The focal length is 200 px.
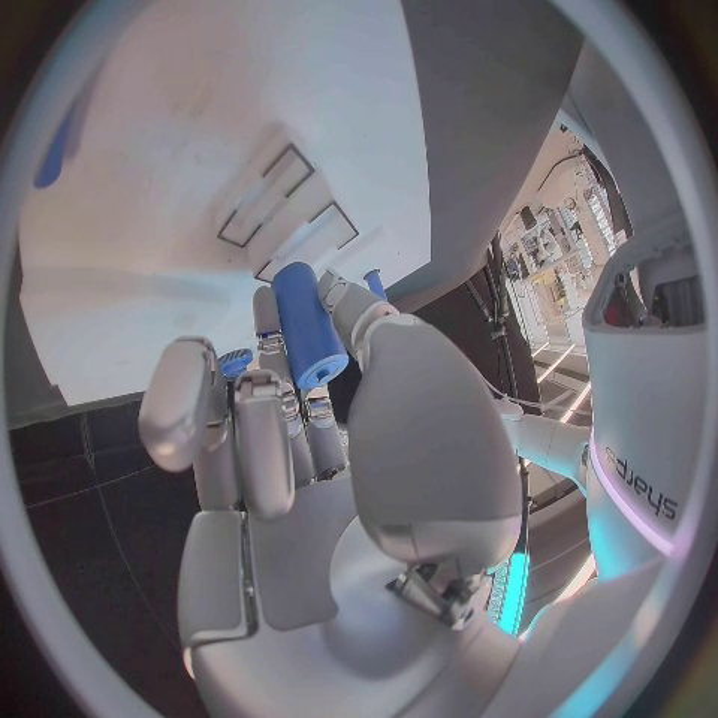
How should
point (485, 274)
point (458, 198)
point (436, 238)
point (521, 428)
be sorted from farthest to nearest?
point (485, 274)
point (521, 428)
point (436, 238)
point (458, 198)

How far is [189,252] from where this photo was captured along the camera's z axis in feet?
0.30

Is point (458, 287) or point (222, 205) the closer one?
point (222, 205)

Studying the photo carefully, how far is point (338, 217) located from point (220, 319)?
0.14m

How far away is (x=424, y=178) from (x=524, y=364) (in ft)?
4.81

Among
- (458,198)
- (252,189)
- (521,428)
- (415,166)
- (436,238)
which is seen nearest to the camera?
(252,189)

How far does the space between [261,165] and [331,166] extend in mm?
41

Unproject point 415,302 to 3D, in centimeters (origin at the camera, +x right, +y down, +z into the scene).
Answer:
(17.8, -12.5, 53.9)

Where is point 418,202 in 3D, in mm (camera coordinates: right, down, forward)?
(58, -109, 150)

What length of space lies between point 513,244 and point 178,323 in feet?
11.00

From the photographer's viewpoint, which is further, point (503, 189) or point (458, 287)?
point (458, 287)

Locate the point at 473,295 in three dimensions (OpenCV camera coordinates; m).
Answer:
(0.459, -0.190, 0.662)

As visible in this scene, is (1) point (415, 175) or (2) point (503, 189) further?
(2) point (503, 189)

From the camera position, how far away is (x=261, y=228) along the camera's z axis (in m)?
0.09

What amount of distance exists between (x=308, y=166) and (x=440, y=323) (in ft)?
2.32

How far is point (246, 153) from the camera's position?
0.07m

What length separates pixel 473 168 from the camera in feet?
0.41

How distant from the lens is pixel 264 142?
0.212 ft

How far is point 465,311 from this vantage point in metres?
0.68

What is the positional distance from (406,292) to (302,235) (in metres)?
0.33

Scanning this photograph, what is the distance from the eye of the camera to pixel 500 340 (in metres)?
0.64

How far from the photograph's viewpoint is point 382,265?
0.23 metres

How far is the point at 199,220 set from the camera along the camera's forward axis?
0.262 ft
